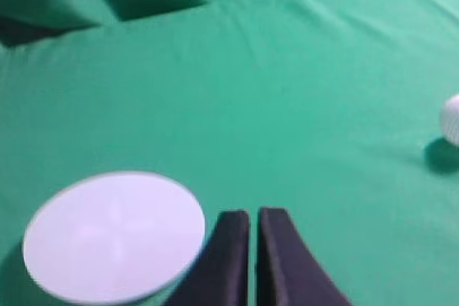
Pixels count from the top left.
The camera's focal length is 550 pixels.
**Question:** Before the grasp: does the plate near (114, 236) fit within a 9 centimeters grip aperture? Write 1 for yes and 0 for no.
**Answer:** 0

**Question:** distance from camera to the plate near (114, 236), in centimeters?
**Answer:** 37.3

